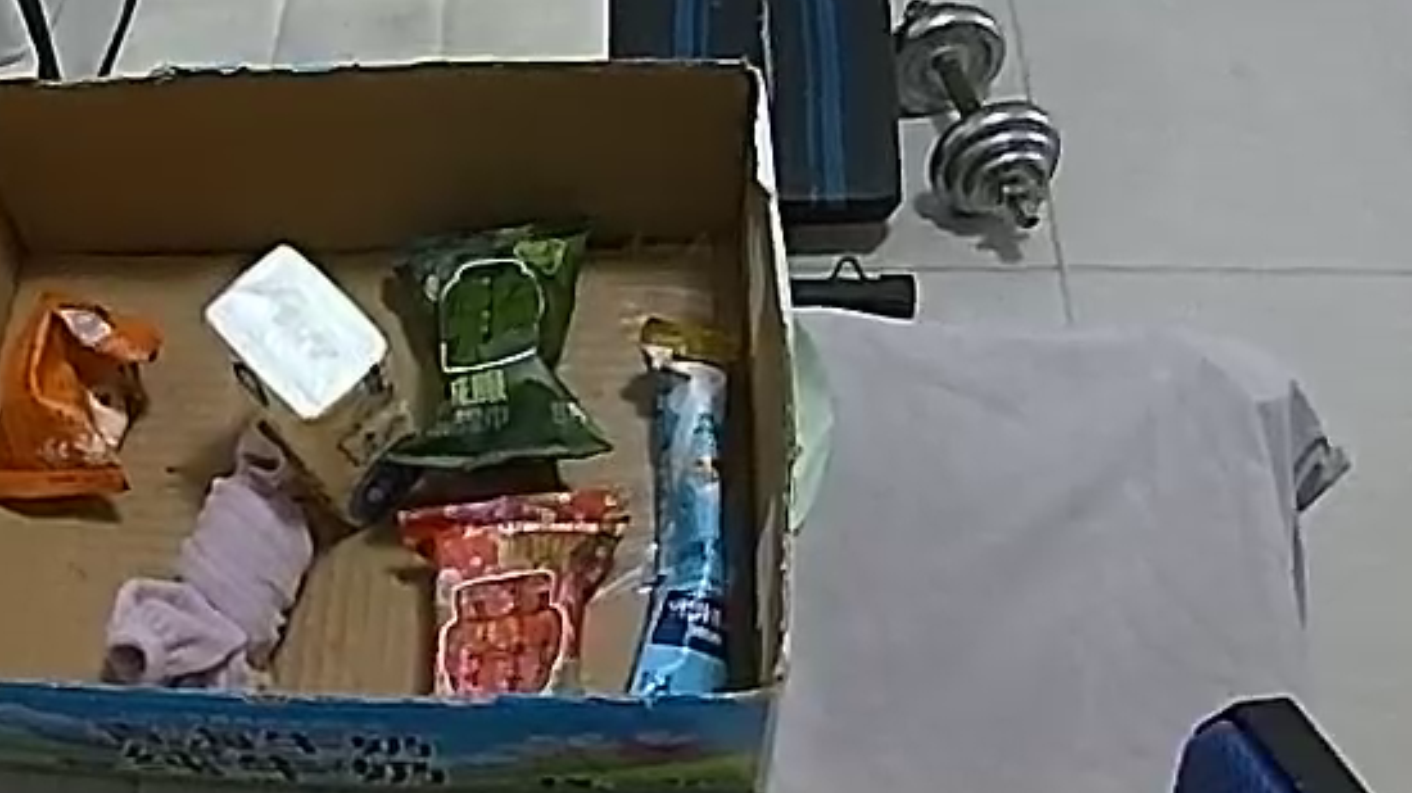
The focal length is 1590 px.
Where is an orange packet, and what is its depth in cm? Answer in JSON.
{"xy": [55, 406], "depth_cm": 57.4}
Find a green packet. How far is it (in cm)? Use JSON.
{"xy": [499, 347], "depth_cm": 56.5}
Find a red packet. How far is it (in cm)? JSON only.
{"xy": [517, 591], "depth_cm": 52.3}
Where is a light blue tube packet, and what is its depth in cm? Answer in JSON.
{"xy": [697, 522], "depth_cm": 53.8}
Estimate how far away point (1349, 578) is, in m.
1.255
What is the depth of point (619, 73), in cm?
57.4
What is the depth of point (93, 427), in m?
0.577
